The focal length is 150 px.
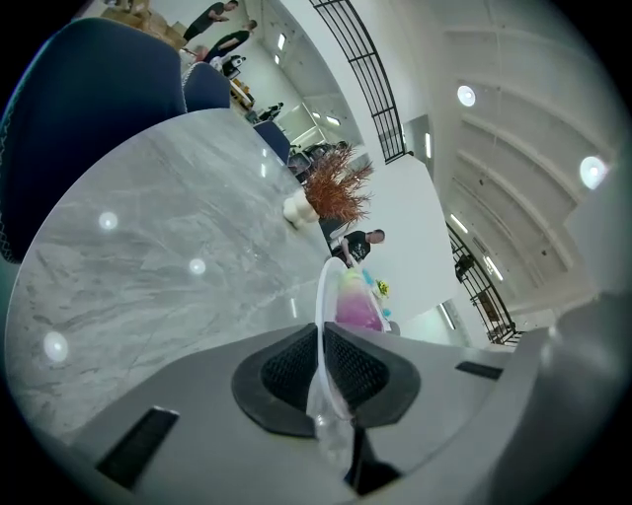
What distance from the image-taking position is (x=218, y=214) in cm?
19.5

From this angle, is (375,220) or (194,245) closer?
(194,245)

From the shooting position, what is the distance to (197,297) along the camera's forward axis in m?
0.119

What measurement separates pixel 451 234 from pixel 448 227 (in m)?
0.247

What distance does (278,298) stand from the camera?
0.228 meters

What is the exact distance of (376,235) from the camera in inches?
79.17

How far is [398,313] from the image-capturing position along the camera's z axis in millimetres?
2491

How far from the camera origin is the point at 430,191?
3060 millimetres

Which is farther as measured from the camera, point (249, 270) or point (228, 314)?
point (249, 270)

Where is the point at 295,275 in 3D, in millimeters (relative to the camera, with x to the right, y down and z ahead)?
(-48, 51, 312)

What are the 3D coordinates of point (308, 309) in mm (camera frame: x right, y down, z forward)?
(-20, 116, 288)

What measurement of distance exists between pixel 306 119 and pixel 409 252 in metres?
6.256

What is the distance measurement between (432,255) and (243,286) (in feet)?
11.086

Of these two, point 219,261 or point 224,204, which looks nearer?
point 219,261

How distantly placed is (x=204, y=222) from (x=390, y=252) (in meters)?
3.279

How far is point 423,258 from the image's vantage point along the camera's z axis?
8.674 ft

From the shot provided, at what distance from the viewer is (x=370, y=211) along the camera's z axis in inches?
139.98

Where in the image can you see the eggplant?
[355, 303]
